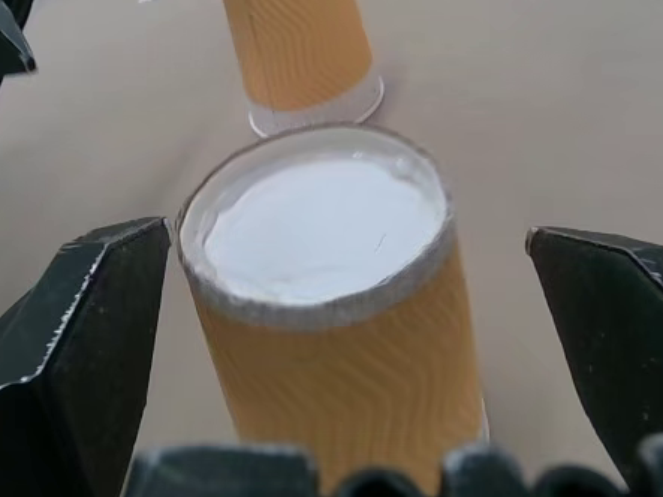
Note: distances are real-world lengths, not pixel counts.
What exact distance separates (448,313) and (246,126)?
0.698 ft

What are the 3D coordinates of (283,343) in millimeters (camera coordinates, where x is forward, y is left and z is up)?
(105, 9, -16)

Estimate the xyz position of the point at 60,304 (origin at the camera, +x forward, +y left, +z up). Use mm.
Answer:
(65, 30, -6)

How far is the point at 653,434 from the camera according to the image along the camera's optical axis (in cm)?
7.3

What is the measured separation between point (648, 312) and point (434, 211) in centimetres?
4.6

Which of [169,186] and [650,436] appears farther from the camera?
[169,186]

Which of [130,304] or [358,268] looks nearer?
[130,304]

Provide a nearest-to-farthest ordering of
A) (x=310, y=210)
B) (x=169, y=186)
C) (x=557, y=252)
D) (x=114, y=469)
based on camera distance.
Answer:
(x=114, y=469)
(x=557, y=252)
(x=310, y=210)
(x=169, y=186)

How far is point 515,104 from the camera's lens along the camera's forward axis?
269 mm

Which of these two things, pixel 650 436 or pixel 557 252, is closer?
pixel 650 436

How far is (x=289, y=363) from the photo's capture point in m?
0.108

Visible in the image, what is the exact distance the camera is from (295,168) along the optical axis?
5.08 inches

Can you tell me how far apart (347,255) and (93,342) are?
0.051 metres

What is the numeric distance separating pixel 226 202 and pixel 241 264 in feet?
0.066

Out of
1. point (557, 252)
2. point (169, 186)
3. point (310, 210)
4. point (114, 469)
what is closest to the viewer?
point (114, 469)

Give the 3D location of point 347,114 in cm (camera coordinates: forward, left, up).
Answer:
(28.0, -0.8, 6.5)

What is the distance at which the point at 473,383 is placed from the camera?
0.135 m

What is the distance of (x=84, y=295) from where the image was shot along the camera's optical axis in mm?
66

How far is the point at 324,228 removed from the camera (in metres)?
0.113

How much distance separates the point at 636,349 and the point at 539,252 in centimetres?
3.1

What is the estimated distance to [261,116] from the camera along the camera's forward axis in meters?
0.285

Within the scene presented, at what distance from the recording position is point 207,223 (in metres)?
0.120

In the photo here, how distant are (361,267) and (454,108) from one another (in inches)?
7.57
